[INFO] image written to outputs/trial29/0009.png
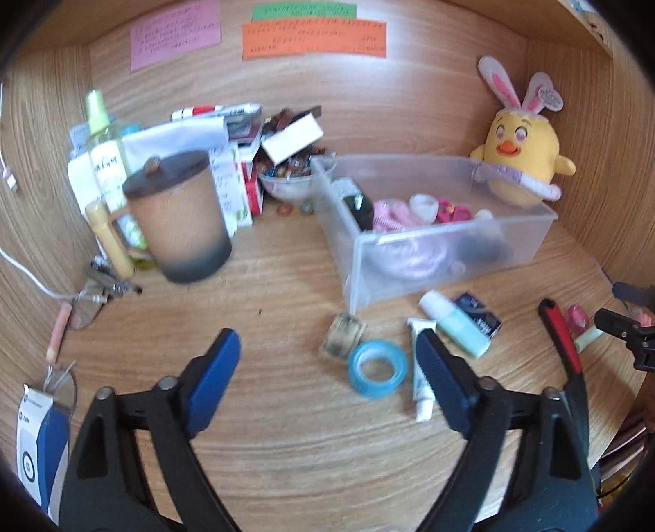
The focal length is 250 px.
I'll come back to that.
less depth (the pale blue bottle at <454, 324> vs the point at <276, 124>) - the pale blue bottle at <454, 324>
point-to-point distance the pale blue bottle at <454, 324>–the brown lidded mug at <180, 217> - 24.0 cm
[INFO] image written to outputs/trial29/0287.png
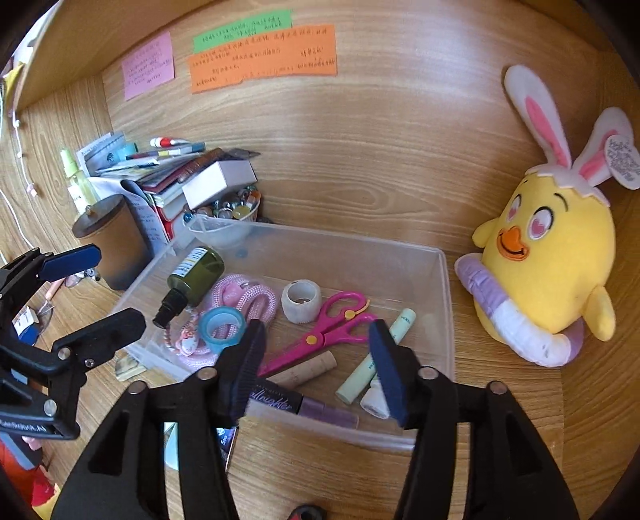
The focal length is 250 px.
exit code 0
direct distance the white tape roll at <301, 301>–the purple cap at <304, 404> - 10.9 cm
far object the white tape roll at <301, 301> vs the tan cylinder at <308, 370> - the white tape roll
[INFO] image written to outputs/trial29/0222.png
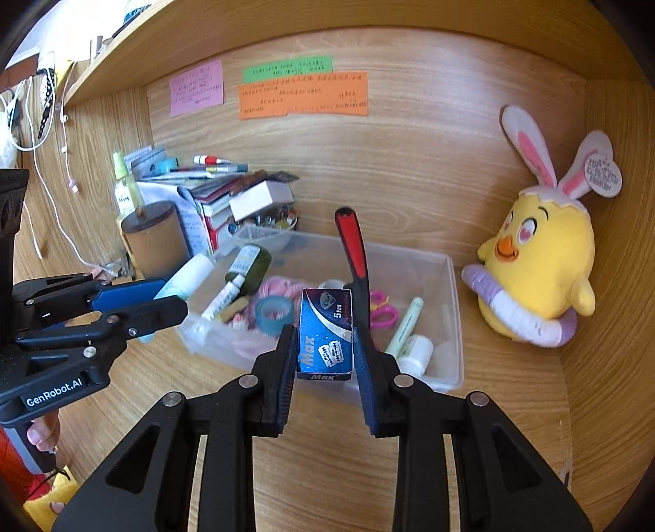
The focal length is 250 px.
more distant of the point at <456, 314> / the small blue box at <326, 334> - the point at <456, 314>
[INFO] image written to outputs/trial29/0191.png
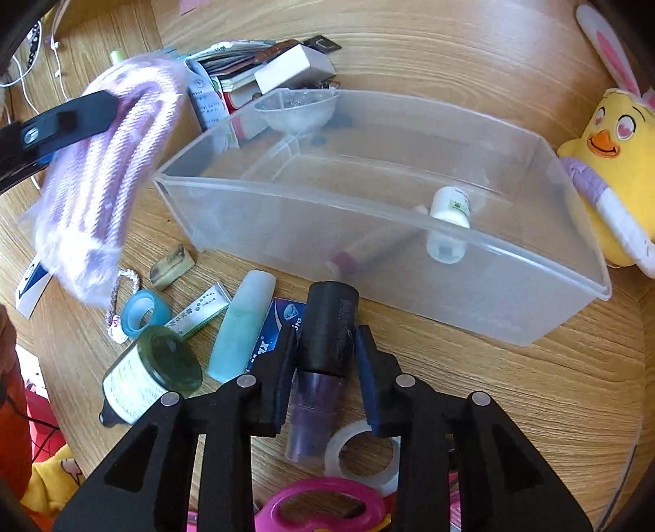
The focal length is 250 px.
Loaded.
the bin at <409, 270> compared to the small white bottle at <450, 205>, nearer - the bin
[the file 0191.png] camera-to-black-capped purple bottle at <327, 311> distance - 11.6 cm
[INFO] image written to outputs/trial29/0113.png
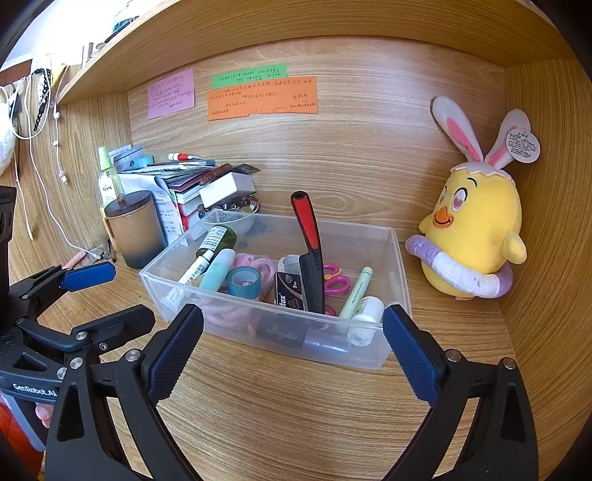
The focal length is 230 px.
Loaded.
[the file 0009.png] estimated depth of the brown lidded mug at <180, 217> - 18.3 cm
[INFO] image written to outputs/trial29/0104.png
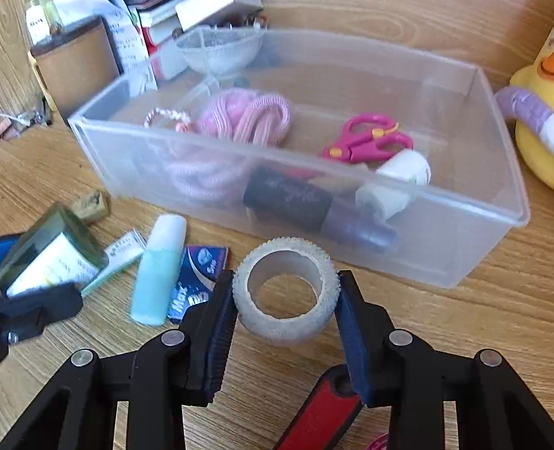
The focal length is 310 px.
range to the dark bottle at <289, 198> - 14.5 cm
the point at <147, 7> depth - 24.0 cm
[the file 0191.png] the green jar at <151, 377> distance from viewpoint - 9.4 cm
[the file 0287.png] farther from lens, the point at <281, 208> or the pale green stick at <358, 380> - the point at <281, 208>
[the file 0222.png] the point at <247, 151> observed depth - 37.8 cm
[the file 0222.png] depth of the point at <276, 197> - 34.5 cm
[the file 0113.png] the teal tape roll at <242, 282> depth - 25.0 cm
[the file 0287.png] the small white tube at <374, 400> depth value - 15.7 cm
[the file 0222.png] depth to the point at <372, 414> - 7.1 cm
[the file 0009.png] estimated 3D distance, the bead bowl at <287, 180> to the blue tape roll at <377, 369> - 22.5 cm
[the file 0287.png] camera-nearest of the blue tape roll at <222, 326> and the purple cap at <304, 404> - the purple cap
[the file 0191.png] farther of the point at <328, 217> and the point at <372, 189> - the point at <372, 189>
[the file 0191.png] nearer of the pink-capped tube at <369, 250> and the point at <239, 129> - the pink-capped tube at <369, 250>
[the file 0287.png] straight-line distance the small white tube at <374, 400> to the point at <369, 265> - 12.2 cm
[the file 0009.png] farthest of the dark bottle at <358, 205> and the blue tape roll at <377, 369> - the dark bottle
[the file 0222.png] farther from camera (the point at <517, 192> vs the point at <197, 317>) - the point at <517, 192>
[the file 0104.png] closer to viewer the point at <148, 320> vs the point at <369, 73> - the point at <148, 320>
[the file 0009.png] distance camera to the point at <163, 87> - 23.8 cm
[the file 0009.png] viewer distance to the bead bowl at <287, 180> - 28.3 cm
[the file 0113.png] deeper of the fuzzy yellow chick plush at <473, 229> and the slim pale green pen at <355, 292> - the slim pale green pen
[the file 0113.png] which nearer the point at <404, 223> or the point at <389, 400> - the point at <389, 400>
